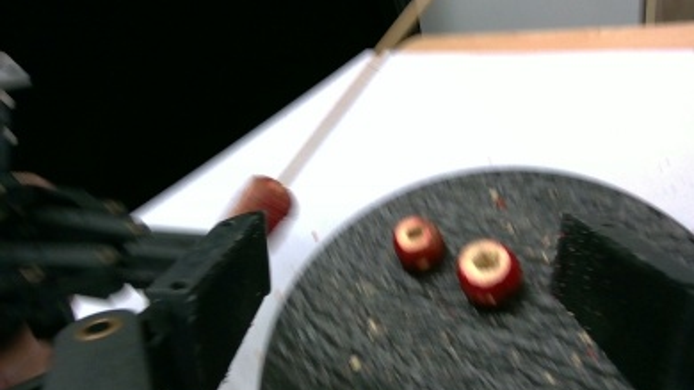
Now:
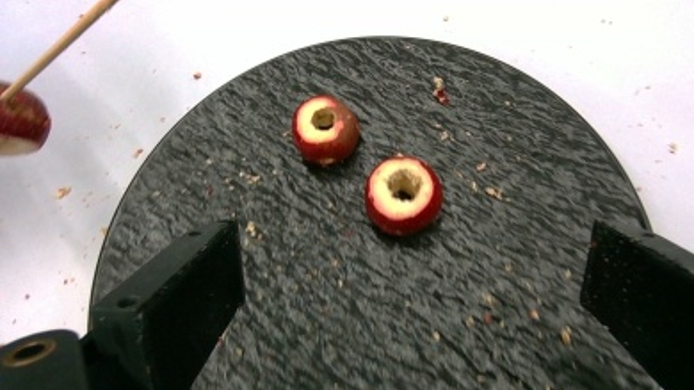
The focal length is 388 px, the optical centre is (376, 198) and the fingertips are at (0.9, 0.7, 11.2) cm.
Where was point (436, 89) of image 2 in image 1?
[495, 201]
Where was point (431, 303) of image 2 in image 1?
[535, 350]
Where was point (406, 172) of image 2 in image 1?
[484, 250]
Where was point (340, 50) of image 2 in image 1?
[419, 194]
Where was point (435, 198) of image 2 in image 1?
[513, 263]
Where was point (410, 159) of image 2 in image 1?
[485, 239]
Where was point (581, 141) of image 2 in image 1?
[623, 206]
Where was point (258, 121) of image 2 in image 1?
[367, 251]
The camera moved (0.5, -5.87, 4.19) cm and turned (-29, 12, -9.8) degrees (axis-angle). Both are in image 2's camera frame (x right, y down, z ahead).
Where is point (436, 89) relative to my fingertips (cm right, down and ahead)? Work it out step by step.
Same point in image 1: (495, 201)
Lens distortion: small
Without the rotation = (495, 201) rotated by (29, -12, 9.8) degrees = (434, 8)
Disparity in y = 8 − 89 = -81 px
Pixels from centre = 8 − 198 = -190 px
Depth = (focal length × move down − pixels from centre × move ahead) / disparity = (388 × (-5.87) − (-190) × 4.19) / (-81) = (-2277.56 − (-796.1)) / (-81) = -1481.46 / (-81) = 18.3 cm
Right of the camera = (x − centre x) × depth / focal length = (436 − 376) × 18.3 / 388 = 2.8 cm
Down from the camera = (y − centre y) × depth / focal length = (89 − 198) × 18.3 / 388 = -5.1 cm
From the fingertips = (right, down, depth) − fingertips = (2.8, -5.1, 18.3) − (0.9, 0.7, 11.2) = (1.9, -5.8, 7.1) cm
Is that point where the fingertips would close? no
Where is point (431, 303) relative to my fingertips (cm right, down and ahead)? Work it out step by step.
Same point in image 1: (535, 350)
Lens distortion: small
Without the rotation = (535, 350) rotated by (29, -12, 9.8) degrees = (429, 159)
Disparity in y = 159 − 303 = -144 px
Pixels from centre = 159 − 198 = -39 px
Depth = (focal length × move down − pixels from centre × move ahead) / disparity = (388 × (-5.87) − (-39) × 4.19) / (-144) = (-2277.56 − (-163.41)) / (-144) = -2114.15 / (-144) = 14.7 cm
Right of the camera = (x − centre x) × depth / focal length = (431 − 376) × 14.7 / 388 = 2.1 cm
Down from the camera = (y − centre y) × depth / focal length = (303 − 198) × 14.7 / 388 = 4.0 cm
From the fingertips = (right, down, depth) − fingertips = (2.1, 4.0, 14.7) − (0.9, 0.7, 11.2) = (1.2, 3.3, 3.5) cm
Is that point where the fingertips would close? no
